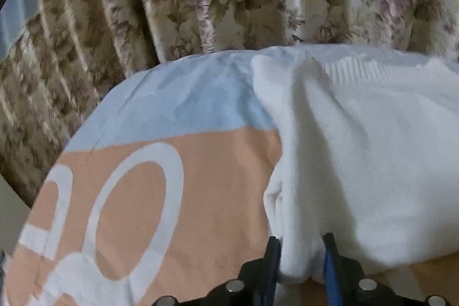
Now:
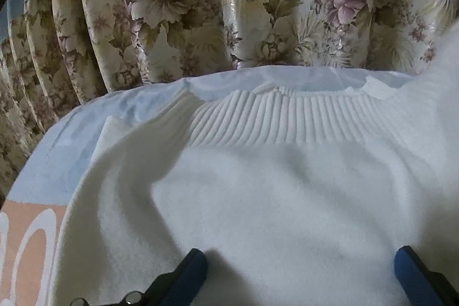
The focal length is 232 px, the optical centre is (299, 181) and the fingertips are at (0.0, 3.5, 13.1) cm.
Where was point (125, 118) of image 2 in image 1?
[231, 71]
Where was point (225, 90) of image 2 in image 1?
[328, 57]
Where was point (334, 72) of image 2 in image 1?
[400, 54]
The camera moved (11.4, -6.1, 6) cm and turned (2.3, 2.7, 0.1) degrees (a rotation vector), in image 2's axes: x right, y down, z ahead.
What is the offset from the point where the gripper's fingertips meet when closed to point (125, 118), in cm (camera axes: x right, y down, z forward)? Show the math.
Same point in image 1: (231, 71)
Lens distortion: too large to triangulate
Depth ≈ 22.6 cm
Right of the camera ≈ -22.1 cm
Down from the camera ≈ -8.0 cm
Offset = (right, down, depth) − fingertips = (-22.1, -8.0, 22.6) − (0.0, 3.5, 13.1) = (-22.1, -11.5, 9.5) cm
Would closing now pinch that exact spot? no
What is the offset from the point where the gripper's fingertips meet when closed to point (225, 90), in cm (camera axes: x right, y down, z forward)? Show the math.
Same point in image 1: (328, 57)
Lens distortion: too large to triangulate
Depth ≈ 25.6 cm
Right of the camera ≈ -9.0 cm
Down from the camera ≈ -11.1 cm
Offset = (right, down, depth) − fingertips = (-9.0, -11.1, 25.6) − (0.0, 3.5, 13.1) = (-9.0, -14.6, 12.5) cm
Would closing now pinch that exact spot? no
